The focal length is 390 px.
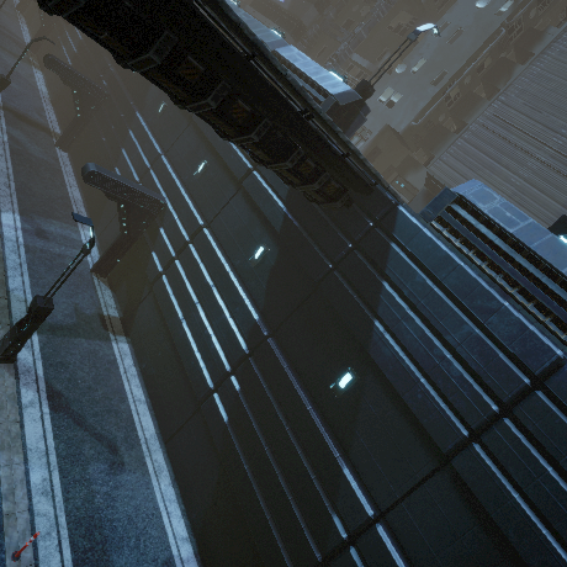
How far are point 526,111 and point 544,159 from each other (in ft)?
10.7

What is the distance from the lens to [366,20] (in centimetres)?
3069

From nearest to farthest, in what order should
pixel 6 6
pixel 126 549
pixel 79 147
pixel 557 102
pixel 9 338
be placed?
pixel 126 549, pixel 9 338, pixel 557 102, pixel 79 147, pixel 6 6

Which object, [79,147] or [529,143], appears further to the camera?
[79,147]

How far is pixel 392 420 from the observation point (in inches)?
414

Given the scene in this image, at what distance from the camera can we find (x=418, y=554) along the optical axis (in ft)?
31.3

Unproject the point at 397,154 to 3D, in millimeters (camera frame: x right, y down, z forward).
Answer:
(9331, -10492, 30366)

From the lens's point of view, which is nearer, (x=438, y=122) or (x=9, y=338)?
(x=9, y=338)

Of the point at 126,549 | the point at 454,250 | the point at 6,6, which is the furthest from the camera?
the point at 6,6

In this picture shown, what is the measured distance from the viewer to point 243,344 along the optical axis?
14.0 m

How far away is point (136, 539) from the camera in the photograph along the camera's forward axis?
490 inches

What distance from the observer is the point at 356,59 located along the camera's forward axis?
30368mm

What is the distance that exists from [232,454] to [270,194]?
8945mm

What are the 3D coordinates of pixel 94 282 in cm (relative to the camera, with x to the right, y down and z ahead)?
(-861, -15, 1931)

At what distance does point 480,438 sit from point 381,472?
2.74 metres

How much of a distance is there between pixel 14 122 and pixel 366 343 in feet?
85.2

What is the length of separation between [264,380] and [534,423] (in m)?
7.68

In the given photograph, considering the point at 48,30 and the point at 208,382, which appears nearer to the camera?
the point at 208,382

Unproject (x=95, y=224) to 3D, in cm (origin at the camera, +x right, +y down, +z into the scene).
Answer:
(-1013, -333, 2253)

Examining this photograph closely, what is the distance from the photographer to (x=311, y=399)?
1223cm

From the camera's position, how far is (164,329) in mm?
16927

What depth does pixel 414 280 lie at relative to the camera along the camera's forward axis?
1069cm

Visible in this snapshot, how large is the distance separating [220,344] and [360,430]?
239 inches
